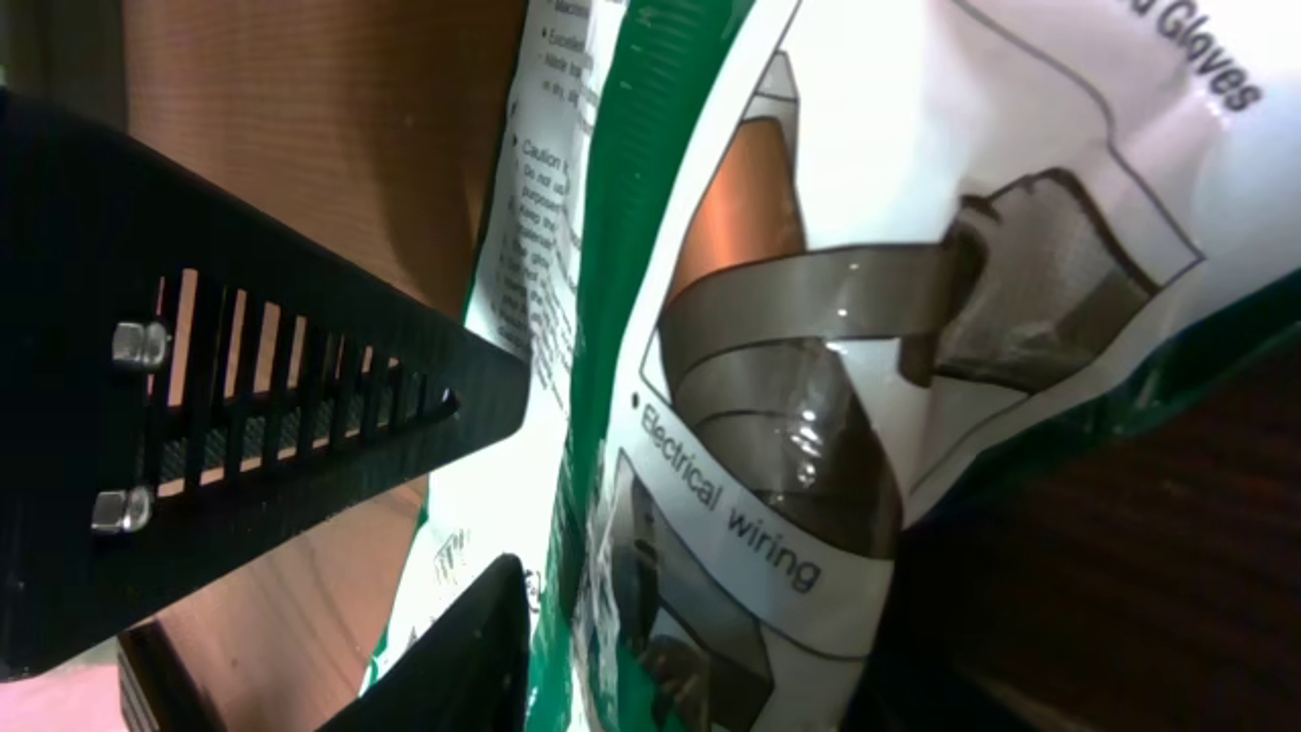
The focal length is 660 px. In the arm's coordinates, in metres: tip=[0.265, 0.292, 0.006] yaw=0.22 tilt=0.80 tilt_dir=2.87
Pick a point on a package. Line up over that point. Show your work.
Package: pixel (891, 251)
Going straight down, the gripper lands at: (716, 570)
Offset right in the picture ≈ 0.036 m
Offset up in the picture ≈ 0.048 m
Picture right, in the arm's axes = (cos(yaw), sin(yaw)) = (cos(0.22), sin(0.22)) = (0.976, 0.218)
Picture up, in the arm's axes = (-sin(yaw), cos(yaw)) = (-0.218, 0.976)
Move = offset right × picture right + offset up × picture up = 0.036 × (0.976, 0.218) + 0.048 × (-0.218, 0.976) = (0.025, 0.055) m
Goal = tip + move = (0.265, 0.292) + (0.025, 0.055) = (0.290, 0.347) m
Length of the move = √(0.025² + 0.055²) = 0.060 m
Already lined up (within 0.02 m)? 0.060 ≥ 0.02, so no
